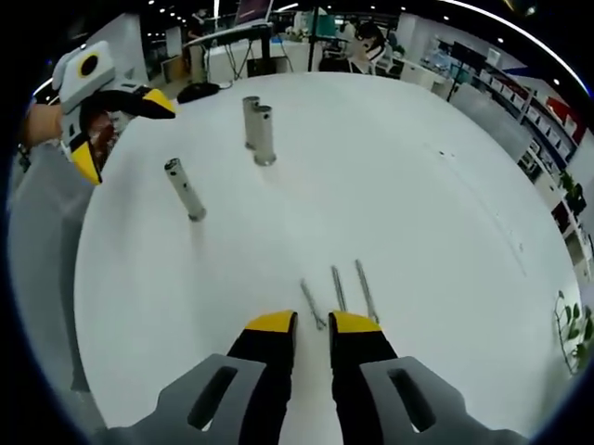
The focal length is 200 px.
Query: What's the depth to the spot at pixel (x=349, y=285)? A rough figure will do.
Result: 6 in.
Query: Find the depth of the spot at pixel (x=205, y=175). A rough figure will do.
Result: 8 in.
Query: Which is farther out, the spot at pixel (x=391, y=116) or the spot at pixel (x=394, y=321)?
Result: The spot at pixel (x=391, y=116).
Query: how far away is the spot at pixel (x=322, y=199) from the camera in this shot
A rough figure will do.
Result: 7 in.
Query: The spot at pixel (x=394, y=321) to the spot at pixel (x=322, y=199), how far? A rough figure will do.
Result: 5 in.
Query: How far away does the spot at pixel (x=333, y=156) sit from the point where this was shot? A rough figure will do.
Result: 9 in.
Query: Give me the depth of the spot at pixel (x=248, y=149). A rough figure will do.
Result: 9 in.
